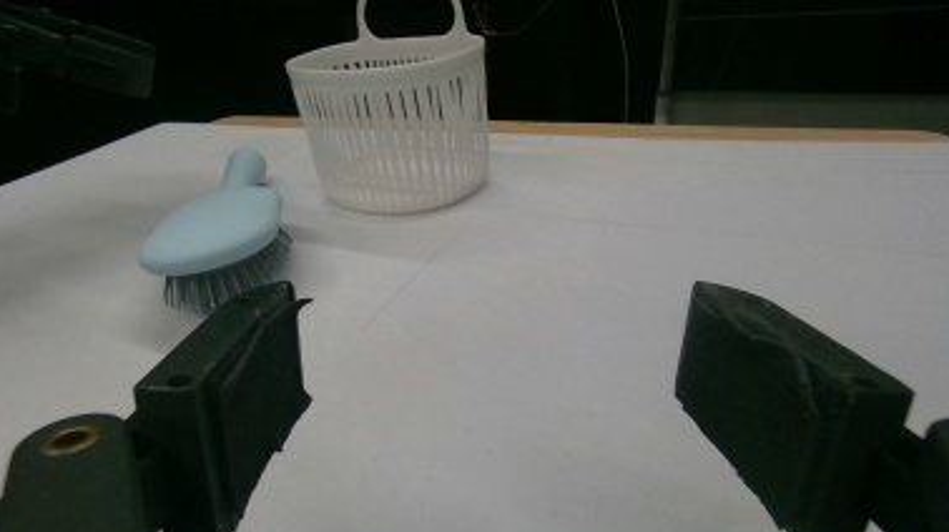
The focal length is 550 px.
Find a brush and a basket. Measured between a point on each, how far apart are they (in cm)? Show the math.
Brush: pixel (214, 247), depth ≈ 25.7 cm
Basket: pixel (390, 94), depth ≈ 31.1 cm
Offset in the image plane ≈ 12.1 cm
Depth offset = 31.1 - 25.7 = 5.4 cm
Total distance = √(offset in the image plane² + depth offset²) = √(12.1² + 5.4²) = 13.3 cm
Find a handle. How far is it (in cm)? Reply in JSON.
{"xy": [460, 31], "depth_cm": 35.0}
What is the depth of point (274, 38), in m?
1.46
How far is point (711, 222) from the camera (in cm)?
30.4
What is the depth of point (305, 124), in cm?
36.2
